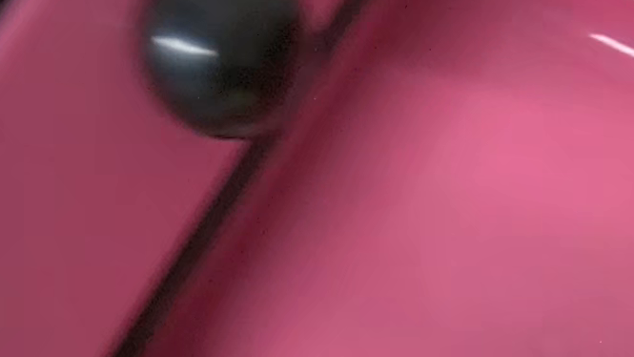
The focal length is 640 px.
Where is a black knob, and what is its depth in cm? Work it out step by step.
Position in the image: (221, 26)
Opposite edges: (143, 24), (297, 58)
Size in pixels = √((297 − 143)² + (58 − 24)²) = 158 px
True size ≈ 2.6 cm
Distance = focal length × true size ÷ size in pixels = 640 × 2.6 ÷ 158 = 10.5 cm
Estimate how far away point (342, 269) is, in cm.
18.3
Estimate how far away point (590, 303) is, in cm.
16.5
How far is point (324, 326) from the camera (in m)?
0.181
